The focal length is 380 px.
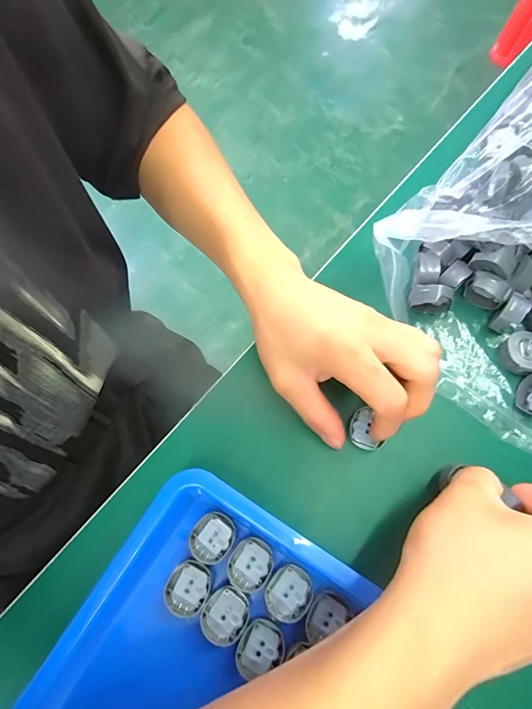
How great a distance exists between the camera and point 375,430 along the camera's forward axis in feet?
0.74

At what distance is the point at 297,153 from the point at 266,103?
11.26 inches

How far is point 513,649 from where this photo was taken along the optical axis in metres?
0.14

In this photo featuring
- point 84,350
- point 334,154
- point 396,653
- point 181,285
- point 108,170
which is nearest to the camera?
point 396,653

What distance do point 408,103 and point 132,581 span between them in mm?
1574

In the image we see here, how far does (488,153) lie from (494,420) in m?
0.18

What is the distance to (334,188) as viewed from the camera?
49.28 inches

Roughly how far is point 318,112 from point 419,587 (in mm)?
1514

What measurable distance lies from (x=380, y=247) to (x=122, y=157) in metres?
0.20

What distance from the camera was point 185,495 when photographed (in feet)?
0.79

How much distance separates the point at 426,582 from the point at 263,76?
5.794 feet

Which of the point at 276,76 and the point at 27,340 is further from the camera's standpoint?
the point at 276,76

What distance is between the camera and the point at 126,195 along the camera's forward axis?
0.34 metres

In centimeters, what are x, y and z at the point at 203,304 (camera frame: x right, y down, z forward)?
(-19.0, -15.2, 113.8)

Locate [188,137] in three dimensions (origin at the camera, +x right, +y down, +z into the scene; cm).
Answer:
(-6.1, -17.3, 30.0)

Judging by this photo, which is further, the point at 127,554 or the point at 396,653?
the point at 127,554

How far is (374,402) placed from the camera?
0.690 feet

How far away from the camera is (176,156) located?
0.29 m

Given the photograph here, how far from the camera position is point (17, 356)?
0.23 meters

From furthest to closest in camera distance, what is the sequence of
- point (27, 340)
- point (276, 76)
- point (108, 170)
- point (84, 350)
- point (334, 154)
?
point (276, 76) → point (334, 154) → point (108, 170) → point (84, 350) → point (27, 340)

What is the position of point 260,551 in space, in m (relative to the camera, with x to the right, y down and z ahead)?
(-0.003, 0.119, 0.227)

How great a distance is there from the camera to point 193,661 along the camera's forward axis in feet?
0.68

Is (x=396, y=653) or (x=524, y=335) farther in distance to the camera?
(x=524, y=335)
